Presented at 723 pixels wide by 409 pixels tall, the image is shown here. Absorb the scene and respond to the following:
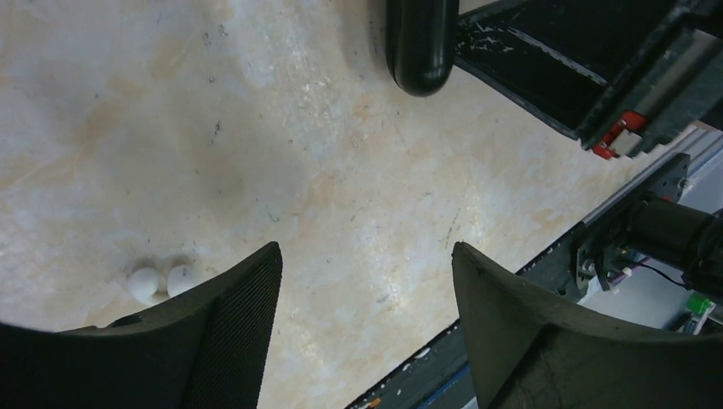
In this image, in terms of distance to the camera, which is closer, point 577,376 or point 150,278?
point 577,376

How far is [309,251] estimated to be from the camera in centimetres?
20.8

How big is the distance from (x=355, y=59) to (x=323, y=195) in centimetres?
7.1

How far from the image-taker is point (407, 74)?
16.2 centimetres

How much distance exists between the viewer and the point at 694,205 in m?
0.511

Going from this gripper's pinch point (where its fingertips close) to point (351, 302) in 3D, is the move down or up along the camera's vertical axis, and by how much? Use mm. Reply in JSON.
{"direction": "down", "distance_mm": 45}

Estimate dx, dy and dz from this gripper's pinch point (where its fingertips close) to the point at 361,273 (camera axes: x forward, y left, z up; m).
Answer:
(0.087, 0.004, -0.024)

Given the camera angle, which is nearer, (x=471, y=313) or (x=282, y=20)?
(x=471, y=313)

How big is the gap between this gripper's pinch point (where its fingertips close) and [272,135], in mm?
72

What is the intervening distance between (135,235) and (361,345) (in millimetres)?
168

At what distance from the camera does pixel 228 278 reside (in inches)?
4.13

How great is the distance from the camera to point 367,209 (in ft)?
0.715

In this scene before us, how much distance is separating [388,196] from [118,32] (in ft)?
0.486

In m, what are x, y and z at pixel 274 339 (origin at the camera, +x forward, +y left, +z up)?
(0.220, 0.055, -0.081)

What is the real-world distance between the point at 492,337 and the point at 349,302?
0.149 m

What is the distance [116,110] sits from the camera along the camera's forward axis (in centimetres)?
13.7

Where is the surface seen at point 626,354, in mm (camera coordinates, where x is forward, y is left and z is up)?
(50, -36, -21)

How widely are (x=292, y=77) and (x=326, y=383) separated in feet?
0.679

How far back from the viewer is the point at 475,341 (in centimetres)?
11.7

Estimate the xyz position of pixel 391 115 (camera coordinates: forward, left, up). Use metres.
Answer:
(0.201, -0.013, 0.049)

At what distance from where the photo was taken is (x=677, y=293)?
63.8cm

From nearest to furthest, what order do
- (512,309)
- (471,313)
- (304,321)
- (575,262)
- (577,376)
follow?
(577,376), (512,309), (471,313), (304,321), (575,262)

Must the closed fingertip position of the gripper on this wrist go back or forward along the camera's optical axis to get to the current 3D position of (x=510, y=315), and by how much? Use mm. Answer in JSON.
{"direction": "back", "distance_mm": 60}

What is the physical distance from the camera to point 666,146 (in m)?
0.404

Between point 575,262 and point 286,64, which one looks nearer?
point 286,64

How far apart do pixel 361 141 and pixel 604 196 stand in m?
0.300

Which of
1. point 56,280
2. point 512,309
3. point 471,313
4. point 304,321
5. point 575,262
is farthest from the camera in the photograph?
point 575,262
